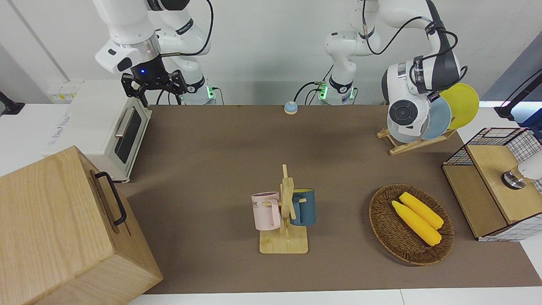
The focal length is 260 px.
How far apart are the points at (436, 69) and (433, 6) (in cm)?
19.0
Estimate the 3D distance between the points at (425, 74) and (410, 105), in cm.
8.5
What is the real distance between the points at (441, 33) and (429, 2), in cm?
10.3
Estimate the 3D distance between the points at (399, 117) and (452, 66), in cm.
16.4
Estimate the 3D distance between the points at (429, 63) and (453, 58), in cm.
5.1
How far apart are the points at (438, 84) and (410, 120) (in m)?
0.11
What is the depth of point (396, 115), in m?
0.70
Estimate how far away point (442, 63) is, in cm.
63.8
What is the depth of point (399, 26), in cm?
76.9
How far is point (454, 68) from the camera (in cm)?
63.5
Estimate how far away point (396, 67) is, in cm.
71.8
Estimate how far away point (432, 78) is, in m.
0.66
